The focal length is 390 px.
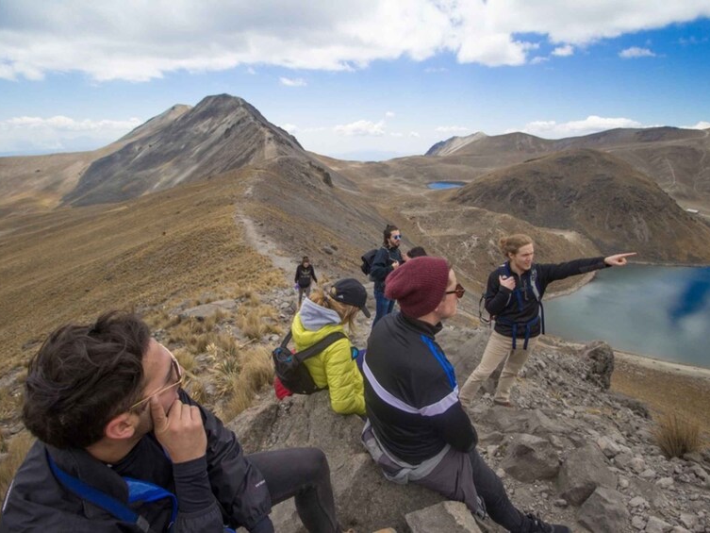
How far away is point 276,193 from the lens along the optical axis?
33994 millimetres

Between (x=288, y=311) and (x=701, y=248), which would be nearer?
(x=288, y=311)

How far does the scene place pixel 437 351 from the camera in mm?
3189

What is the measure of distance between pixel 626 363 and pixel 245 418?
87.0 ft

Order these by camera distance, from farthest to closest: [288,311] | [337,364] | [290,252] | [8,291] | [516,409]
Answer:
[8,291] → [290,252] → [288,311] → [516,409] → [337,364]

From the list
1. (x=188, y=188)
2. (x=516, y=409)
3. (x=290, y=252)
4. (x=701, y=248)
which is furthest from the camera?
(x=701, y=248)

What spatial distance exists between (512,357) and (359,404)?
297 centimetres

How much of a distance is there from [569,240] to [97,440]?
7237 cm

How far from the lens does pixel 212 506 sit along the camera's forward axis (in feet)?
7.49

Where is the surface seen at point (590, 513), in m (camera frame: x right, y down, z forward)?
(2.42, 2.54, 4.04)

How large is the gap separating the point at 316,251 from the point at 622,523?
64.8 ft

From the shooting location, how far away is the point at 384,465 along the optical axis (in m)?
3.62

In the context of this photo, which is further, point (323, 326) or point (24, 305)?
point (24, 305)

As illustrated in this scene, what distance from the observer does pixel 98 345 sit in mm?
1883

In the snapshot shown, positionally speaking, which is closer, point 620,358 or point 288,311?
point 288,311

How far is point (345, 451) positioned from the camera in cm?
442

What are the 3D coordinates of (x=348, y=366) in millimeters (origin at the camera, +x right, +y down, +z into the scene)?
(-76, 1126, 4406)

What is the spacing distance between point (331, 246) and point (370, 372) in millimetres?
22431

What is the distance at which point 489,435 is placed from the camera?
5402mm

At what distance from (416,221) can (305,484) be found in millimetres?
58580

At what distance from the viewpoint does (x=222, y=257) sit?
18983 mm

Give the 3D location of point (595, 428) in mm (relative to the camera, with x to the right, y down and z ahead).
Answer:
(3930, 2652, 6435)

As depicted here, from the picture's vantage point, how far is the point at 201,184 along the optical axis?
42.4m
